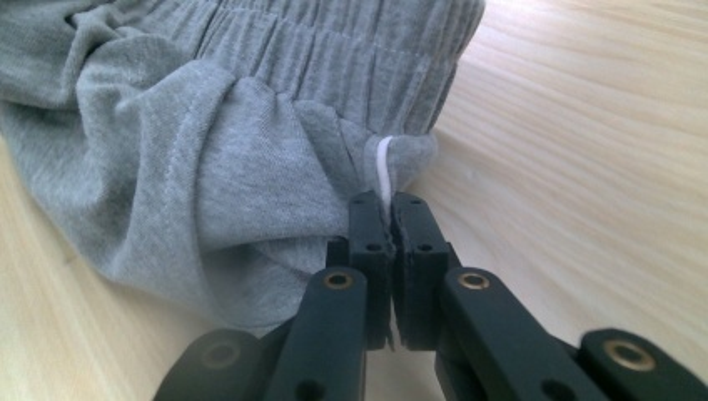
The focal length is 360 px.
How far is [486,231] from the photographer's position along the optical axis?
0.412 feet

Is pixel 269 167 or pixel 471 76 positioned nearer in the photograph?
pixel 269 167

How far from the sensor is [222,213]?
0.283 feet

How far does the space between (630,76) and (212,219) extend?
0.588ft

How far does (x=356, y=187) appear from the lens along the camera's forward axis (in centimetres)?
9.6

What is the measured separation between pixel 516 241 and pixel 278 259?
3.13 inches

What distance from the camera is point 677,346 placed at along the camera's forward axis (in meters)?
0.098

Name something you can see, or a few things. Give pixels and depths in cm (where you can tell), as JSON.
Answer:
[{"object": "white cord", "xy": [383, 167]}, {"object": "grey garment", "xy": [209, 142], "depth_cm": 9.1}]

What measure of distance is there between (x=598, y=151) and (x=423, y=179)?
6.7 centimetres

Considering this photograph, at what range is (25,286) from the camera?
13.9 cm

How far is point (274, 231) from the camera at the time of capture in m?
0.087

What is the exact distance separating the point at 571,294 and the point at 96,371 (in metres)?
0.152

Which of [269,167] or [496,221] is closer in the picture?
[269,167]

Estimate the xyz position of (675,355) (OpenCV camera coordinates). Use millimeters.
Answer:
(87, 42, 98)

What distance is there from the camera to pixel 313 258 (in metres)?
0.093

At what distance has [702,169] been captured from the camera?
12.7cm

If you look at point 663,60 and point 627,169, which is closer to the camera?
point 627,169

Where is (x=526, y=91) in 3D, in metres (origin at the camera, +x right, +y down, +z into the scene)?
(0.077, -0.048, 0.160)
